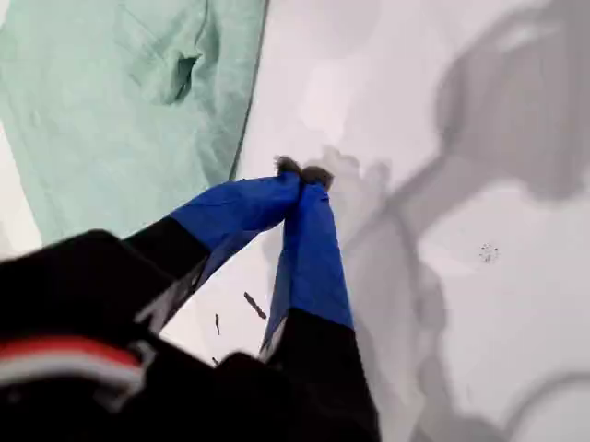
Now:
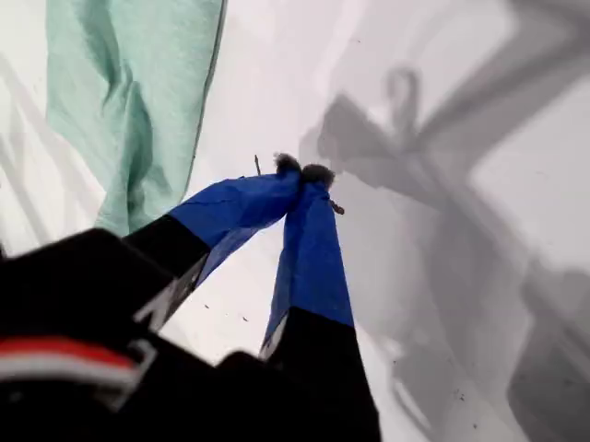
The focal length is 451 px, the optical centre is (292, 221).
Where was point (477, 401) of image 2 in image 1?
out of view
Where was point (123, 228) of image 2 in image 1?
hidden
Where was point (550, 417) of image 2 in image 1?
out of view
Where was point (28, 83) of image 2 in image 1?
out of view
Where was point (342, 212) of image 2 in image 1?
hidden
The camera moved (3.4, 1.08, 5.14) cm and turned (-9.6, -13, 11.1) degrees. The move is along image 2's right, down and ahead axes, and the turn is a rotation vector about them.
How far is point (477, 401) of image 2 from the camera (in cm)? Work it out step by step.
Same point in image 1: out of view, so can't triangulate
Depth by eye ≈ 16.6 cm
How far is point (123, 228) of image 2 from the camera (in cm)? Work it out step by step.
Same point in image 1: hidden, so can't triangulate
Depth by eye ≈ 27.9 cm
